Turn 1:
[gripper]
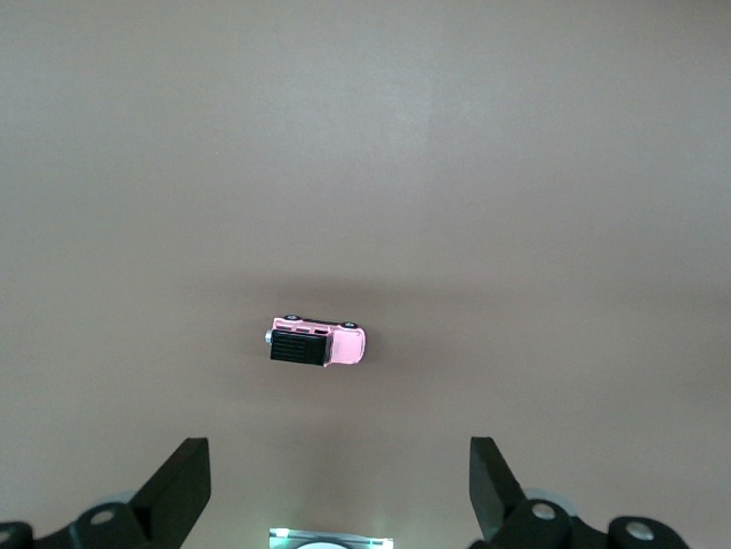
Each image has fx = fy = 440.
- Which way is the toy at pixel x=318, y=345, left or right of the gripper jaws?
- From what I can see, left.
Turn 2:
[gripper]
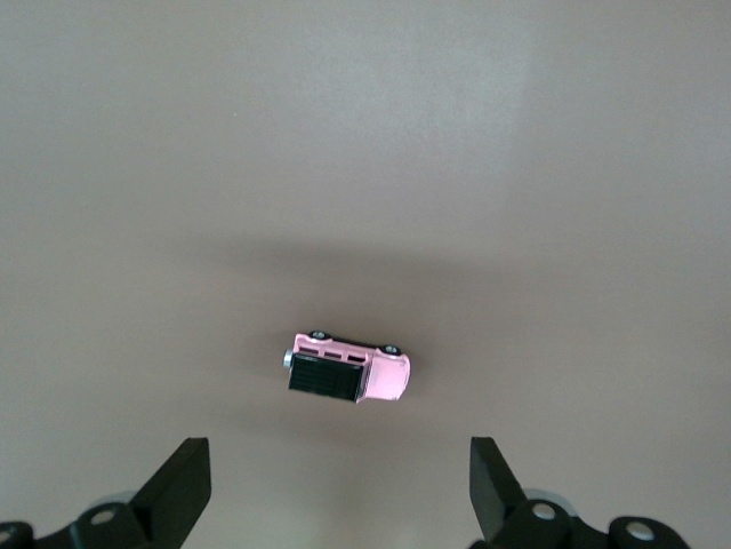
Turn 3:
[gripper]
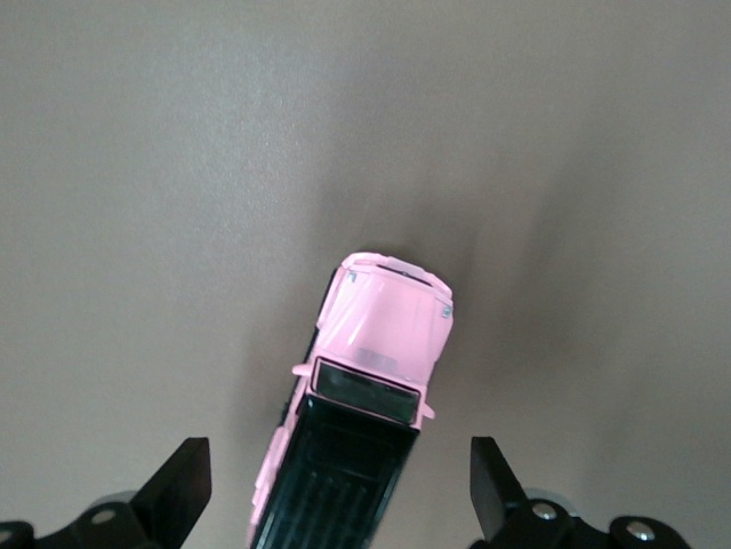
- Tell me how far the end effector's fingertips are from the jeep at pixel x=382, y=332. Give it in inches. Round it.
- Something like 2in.
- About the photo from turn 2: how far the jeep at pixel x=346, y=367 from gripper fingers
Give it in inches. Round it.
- Looks like 11in.
